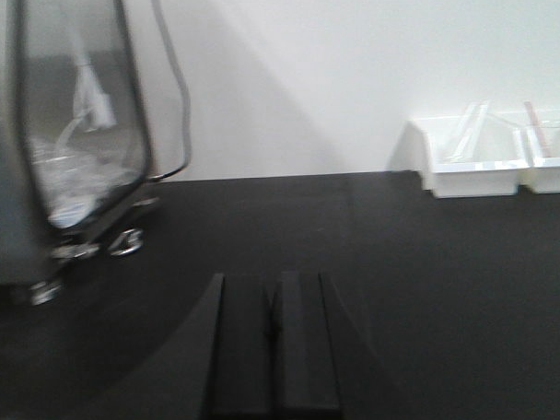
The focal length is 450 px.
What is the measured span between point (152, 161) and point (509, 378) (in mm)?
704

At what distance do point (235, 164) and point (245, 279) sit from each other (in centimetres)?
93.2

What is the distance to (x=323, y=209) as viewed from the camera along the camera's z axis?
0.799 meters

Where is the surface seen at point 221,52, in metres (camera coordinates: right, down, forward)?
(-0.125, -0.336, 0.956)

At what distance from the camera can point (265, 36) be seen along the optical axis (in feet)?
3.074

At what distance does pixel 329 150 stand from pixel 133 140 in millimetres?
415

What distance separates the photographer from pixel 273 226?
743 millimetres

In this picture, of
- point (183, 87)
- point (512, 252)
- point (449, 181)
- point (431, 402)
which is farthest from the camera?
point (183, 87)

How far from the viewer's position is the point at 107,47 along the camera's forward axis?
777 mm

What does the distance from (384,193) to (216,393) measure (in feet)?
2.621

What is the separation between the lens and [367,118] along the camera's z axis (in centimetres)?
97.0

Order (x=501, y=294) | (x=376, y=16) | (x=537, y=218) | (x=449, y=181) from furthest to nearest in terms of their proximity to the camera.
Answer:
(x=376, y=16), (x=449, y=181), (x=537, y=218), (x=501, y=294)

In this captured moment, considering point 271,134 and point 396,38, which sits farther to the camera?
point 271,134

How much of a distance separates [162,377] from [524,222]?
706 millimetres

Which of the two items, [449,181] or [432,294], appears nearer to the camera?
[432,294]

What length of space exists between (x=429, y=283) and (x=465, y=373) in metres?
0.153

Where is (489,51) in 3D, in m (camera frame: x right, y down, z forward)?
(0.415, -0.316, 0.902)

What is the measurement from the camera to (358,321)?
47.1 centimetres

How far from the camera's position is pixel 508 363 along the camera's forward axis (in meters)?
0.399

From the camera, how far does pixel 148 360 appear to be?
84 mm

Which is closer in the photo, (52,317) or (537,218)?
(52,317)

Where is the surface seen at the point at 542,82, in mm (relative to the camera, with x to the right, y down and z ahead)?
(523, -255, 912)

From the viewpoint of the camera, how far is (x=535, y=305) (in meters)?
0.477
